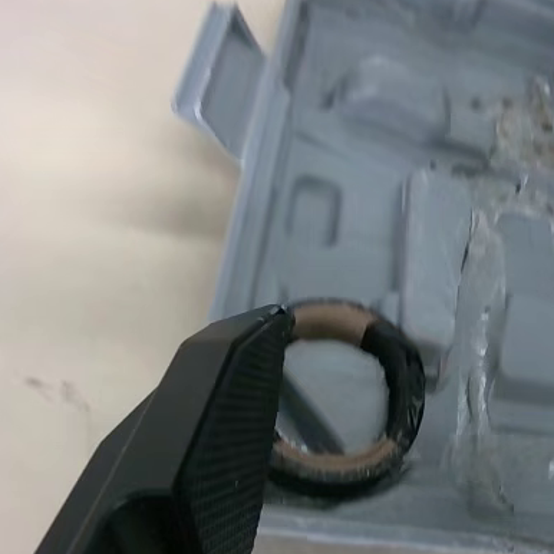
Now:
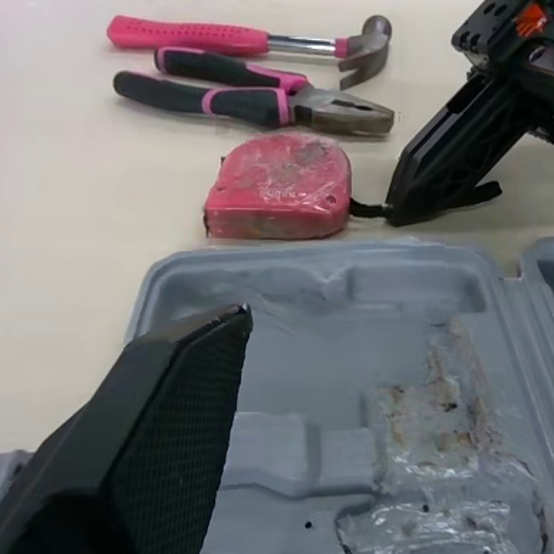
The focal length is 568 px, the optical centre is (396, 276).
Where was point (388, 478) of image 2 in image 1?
[496, 155]
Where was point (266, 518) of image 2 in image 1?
[399, 151]
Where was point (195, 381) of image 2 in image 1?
on the gripper
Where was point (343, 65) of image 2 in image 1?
out of view
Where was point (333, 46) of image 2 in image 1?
out of view
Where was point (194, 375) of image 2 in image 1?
on the gripper
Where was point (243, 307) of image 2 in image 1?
on the gripper
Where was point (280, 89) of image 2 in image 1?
out of view
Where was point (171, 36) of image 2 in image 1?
out of view
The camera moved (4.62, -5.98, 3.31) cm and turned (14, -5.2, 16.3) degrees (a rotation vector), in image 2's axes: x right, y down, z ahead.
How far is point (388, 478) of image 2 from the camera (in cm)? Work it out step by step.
Match in image 1: (496, 155)
Lens distortion: small
With the camera's turn undone = (496, 155) rotated by (-14, 5.2, -16.3) degrees = (528, 263)
Disparity in y = 263 − 478 = -215 px
Pixels from centre = 263 − 276 = -13 px
Depth = (focal length × move down − pixels from centre × move ahead) / disparity = (568 × (-5.98) − (-13) × 3.31) / (-215) = (-3396.64 − (-43.03)) / (-215) = -3353.61 / (-215) = 15.6 cm
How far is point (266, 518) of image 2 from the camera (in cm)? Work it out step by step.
Match in image 1: (399, 151)
Lens distortion: small
With the camera's turn undone = (399, 151) rotated by (-14, 5.2, -16.3) degrees = (435, 287)
Disparity in y = 287 − 518 = -231 px
Pixels from centre = 287 − 276 = 11 px
Depth = (focal length × move down − pixels from centre × move ahead) / disparity = (568 × (-5.98) − 11 × 3.31) / (-231) = (-3396.64 − 36.41) / (-231) = -3433.05 / (-231) = 14.9 cm
